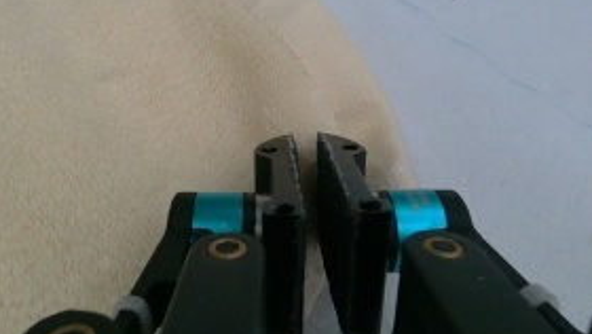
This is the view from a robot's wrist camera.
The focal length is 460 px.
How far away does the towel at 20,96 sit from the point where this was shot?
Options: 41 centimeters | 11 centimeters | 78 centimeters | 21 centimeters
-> 11 centimeters
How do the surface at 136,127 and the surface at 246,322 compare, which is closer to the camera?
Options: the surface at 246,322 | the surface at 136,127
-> the surface at 246,322
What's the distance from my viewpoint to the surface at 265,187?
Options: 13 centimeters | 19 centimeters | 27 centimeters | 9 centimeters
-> 9 centimeters
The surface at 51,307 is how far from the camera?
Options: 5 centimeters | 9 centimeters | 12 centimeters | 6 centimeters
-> 9 centimeters
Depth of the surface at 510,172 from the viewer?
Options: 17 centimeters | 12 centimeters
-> 12 centimeters
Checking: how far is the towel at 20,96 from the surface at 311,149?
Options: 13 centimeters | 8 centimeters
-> 8 centimeters
